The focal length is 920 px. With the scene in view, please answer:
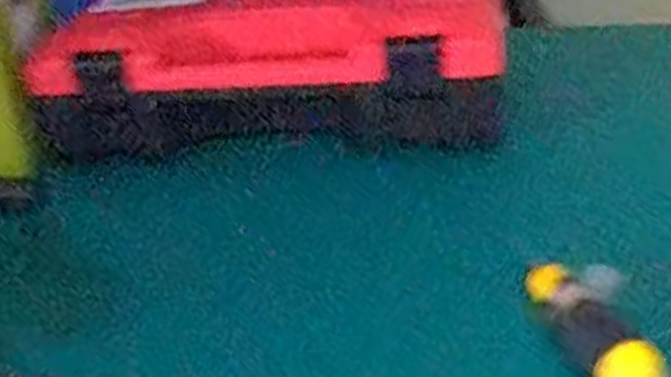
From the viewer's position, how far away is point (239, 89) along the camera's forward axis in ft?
2.27

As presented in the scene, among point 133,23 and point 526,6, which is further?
point 526,6

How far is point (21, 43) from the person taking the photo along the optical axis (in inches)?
30.35

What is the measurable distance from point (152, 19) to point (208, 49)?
49 mm

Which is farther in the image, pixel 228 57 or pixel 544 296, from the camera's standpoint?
pixel 228 57

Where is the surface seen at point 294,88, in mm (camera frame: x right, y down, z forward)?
(-31, -75, 692)

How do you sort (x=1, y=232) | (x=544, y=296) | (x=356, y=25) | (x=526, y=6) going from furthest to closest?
(x=526, y=6), (x=356, y=25), (x=1, y=232), (x=544, y=296)

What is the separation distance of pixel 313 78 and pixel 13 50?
0.860 feet

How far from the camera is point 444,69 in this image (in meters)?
0.67

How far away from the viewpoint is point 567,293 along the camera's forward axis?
0.49 meters

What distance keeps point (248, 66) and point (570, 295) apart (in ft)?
1.07

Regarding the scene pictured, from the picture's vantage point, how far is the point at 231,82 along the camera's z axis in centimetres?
69.5

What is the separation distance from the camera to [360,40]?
71.9 centimetres

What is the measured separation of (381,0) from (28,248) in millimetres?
324

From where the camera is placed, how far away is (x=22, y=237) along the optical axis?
2.149 ft

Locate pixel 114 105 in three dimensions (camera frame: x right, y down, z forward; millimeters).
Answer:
(-159, -60, 664)

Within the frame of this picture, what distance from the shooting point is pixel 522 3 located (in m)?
1.18

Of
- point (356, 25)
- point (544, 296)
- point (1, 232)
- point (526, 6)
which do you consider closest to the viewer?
point (544, 296)

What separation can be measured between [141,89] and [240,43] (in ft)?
0.29

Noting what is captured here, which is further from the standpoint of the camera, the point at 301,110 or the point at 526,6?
the point at 526,6

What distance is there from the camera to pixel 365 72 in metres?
0.72

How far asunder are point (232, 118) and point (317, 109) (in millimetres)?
63

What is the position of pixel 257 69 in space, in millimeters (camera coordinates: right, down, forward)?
(-59, -91, 703)
